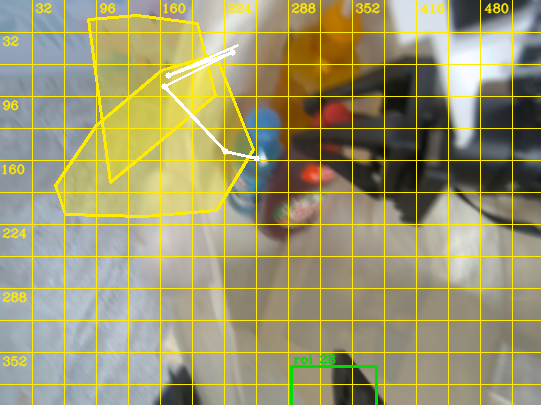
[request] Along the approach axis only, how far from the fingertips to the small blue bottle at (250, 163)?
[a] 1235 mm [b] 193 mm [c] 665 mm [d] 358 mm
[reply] [b] 193 mm
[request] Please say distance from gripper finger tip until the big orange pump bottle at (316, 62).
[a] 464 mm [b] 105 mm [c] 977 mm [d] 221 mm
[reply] [d] 221 mm
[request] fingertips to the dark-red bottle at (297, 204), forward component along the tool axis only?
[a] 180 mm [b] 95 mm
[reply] [a] 180 mm
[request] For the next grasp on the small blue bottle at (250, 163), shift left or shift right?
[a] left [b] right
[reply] [a] left
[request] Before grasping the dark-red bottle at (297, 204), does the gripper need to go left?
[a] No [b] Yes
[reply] [a] No
